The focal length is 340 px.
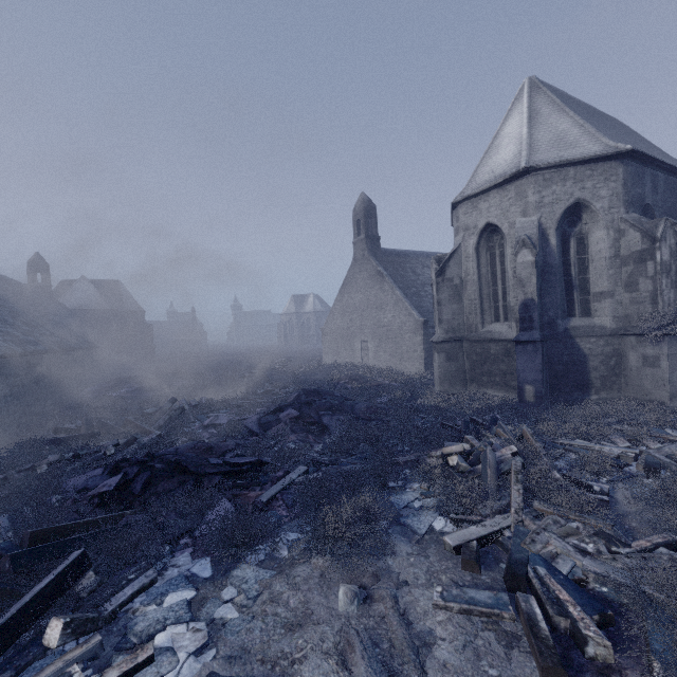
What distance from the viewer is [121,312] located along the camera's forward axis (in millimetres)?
47594

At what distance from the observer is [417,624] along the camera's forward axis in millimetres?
3314

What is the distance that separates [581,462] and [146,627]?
7.15 meters

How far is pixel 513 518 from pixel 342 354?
2409cm

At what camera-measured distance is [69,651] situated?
3162 mm

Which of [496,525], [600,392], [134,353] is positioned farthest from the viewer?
[134,353]

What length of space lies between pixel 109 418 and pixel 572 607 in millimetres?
14418

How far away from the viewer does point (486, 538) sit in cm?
439

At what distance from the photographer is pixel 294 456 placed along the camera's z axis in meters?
7.29

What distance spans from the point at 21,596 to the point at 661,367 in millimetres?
13389

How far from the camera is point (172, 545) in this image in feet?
15.7

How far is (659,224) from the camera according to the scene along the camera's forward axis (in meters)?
9.16

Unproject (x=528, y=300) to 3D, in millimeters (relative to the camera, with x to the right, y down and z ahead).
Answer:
(5592, -1106, 9969)

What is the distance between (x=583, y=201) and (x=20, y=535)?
48.6 ft

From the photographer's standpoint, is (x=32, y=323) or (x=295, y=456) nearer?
(x=295, y=456)

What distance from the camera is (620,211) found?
401 inches

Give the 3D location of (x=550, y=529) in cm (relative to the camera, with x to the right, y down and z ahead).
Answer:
(273, 246, 436)

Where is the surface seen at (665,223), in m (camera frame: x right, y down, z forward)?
(8.75, -3.07, 9.05)

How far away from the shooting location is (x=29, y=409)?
494 inches

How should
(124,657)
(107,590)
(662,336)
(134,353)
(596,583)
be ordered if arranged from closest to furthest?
(124,657), (596,583), (107,590), (662,336), (134,353)

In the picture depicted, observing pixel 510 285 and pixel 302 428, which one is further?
pixel 510 285

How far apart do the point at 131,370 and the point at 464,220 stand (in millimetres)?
36330

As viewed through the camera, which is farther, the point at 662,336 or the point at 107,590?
the point at 662,336
